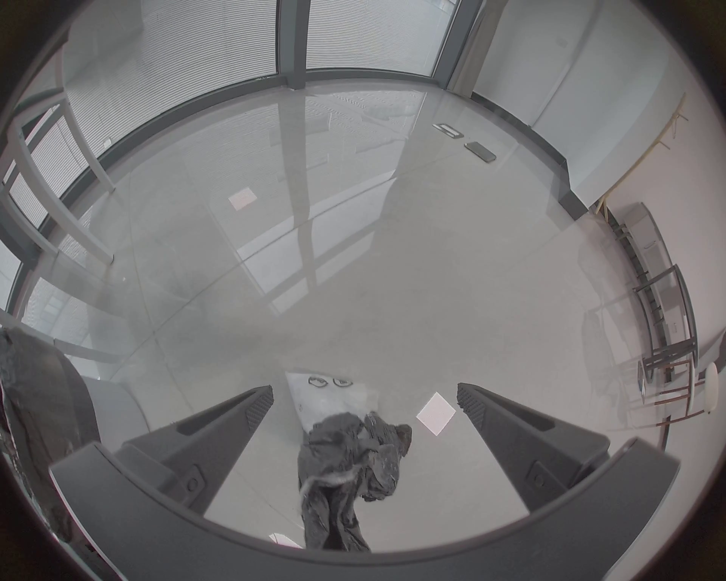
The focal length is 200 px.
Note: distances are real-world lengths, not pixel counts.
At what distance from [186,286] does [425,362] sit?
0.394 m

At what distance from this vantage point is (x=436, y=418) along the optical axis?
23.4cm

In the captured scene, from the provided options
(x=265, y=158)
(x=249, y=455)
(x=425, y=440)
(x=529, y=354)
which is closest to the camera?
(x=249, y=455)

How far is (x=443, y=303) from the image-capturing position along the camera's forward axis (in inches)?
12.17

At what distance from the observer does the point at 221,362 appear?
221mm

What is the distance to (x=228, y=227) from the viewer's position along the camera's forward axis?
30.7cm

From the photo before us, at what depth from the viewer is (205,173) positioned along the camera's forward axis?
363mm

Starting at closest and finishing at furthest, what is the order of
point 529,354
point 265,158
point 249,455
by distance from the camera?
point 249,455, point 529,354, point 265,158

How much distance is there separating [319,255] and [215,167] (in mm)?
407

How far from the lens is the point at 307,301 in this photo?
27.6 centimetres

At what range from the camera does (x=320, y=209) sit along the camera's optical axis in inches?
13.85

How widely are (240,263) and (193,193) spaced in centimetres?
26.6

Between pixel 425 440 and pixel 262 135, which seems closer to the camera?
pixel 425 440

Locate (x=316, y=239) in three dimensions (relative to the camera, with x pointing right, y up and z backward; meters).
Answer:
(-0.079, 0.087, -0.322)

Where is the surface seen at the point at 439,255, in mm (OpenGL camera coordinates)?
(143, 66, -349)

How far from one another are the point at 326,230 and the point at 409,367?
0.260 m

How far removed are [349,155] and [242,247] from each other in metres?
0.360

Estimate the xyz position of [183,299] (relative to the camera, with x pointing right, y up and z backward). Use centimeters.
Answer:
(-28.5, -1.3, -24.3)

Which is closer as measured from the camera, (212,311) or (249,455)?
(249,455)

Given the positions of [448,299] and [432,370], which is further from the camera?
[448,299]

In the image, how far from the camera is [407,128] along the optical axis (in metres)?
0.591

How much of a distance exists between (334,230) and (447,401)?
1.086 feet

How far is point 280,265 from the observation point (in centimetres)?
29.3
